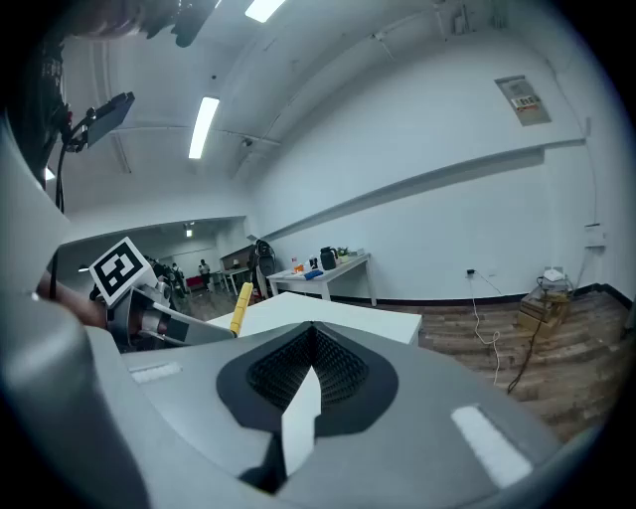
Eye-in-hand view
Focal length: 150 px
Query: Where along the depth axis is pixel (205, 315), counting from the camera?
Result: 267.9 cm.
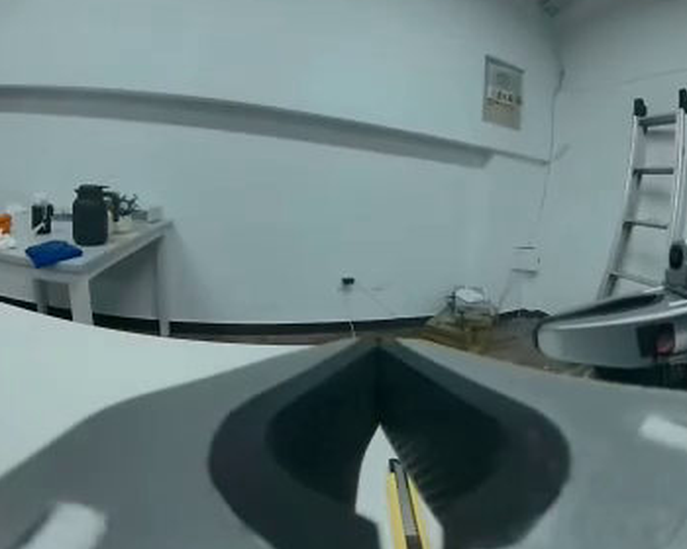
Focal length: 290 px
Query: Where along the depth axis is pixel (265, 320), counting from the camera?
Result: 198.6 cm.
